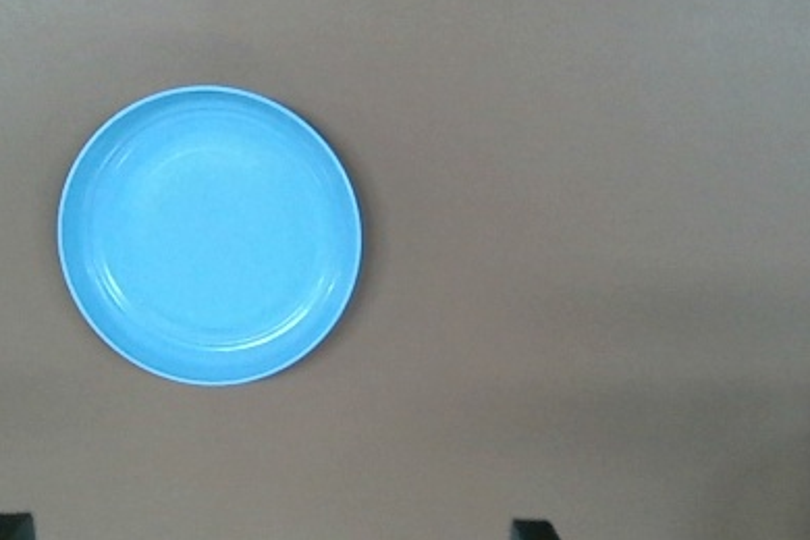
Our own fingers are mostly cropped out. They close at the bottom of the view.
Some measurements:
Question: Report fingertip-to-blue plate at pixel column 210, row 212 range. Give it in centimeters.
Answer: 39.7

